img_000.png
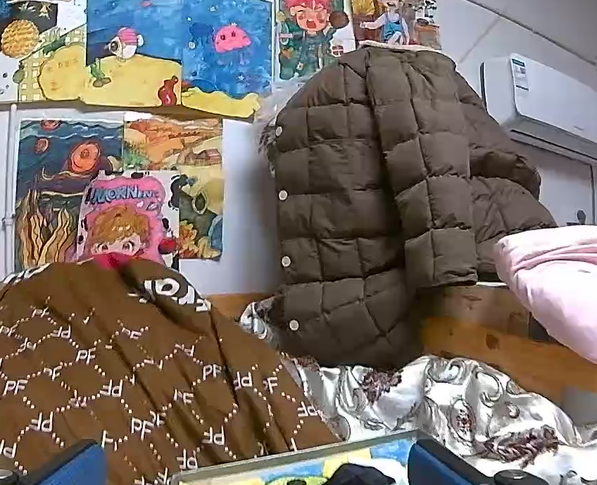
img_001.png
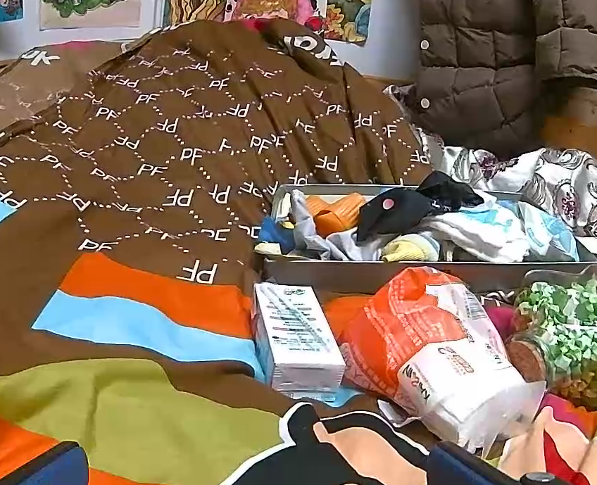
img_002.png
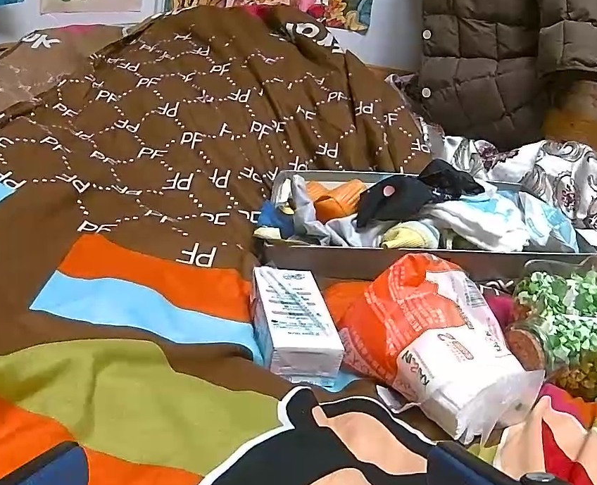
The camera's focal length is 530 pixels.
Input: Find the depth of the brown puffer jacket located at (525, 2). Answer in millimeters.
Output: approximately 901 millimetres
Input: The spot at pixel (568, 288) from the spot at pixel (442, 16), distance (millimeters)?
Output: approximately 798 millimetres
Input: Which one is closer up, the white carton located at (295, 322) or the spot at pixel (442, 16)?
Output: the white carton located at (295, 322)
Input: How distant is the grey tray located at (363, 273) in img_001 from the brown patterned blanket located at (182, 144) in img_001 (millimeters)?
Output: approximately 344 millimetres
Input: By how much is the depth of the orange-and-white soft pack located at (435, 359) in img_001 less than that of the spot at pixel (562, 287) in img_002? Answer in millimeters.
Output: 104 millimetres
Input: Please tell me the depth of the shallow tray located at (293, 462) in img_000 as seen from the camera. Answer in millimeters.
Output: approximately 672 millimetres
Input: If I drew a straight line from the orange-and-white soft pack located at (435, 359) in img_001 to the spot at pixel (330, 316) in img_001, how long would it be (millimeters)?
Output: approximately 137 millimetres
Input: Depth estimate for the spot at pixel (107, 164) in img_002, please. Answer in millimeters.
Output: approximately 589 millimetres
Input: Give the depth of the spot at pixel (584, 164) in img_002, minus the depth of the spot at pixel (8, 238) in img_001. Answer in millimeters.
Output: 360 millimetres
